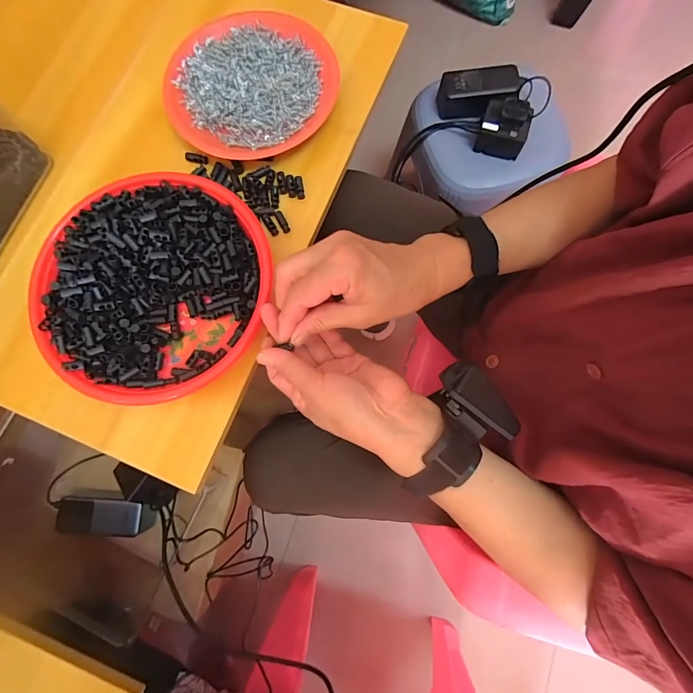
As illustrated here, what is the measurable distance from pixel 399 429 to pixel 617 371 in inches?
6.15

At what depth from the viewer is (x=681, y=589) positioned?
0.629ft

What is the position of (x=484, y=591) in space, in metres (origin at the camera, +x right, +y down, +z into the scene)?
(0.127, 0.226, 0.327)

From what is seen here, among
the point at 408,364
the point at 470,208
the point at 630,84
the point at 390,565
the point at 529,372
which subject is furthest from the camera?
the point at 630,84

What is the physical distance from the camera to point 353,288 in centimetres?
24.9

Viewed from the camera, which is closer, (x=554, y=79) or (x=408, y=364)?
(x=408, y=364)

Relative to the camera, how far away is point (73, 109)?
0.43 meters

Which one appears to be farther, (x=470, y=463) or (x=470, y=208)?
(x=470, y=208)

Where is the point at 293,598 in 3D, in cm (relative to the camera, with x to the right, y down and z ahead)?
(-10.7, 50.4, 70.9)

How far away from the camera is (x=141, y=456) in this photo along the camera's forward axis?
347mm

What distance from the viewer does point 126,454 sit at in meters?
0.35

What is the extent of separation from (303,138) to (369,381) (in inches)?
11.79

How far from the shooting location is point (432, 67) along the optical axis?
3.897ft

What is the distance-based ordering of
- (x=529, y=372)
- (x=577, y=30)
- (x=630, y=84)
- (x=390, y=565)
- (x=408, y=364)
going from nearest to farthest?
(x=529, y=372) → (x=408, y=364) → (x=390, y=565) → (x=577, y=30) → (x=630, y=84)

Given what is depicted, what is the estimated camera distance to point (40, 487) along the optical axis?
1.885ft

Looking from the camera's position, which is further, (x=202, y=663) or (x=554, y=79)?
(x=554, y=79)

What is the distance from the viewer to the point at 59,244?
36.8cm

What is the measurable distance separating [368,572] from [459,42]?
156.9cm

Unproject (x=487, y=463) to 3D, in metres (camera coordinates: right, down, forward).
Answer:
(0.104, 0.086, 0.261)

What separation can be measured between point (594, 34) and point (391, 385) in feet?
5.83

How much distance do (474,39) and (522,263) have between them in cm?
128.5

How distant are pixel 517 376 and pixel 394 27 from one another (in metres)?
0.45

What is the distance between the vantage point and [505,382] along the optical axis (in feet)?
1.03
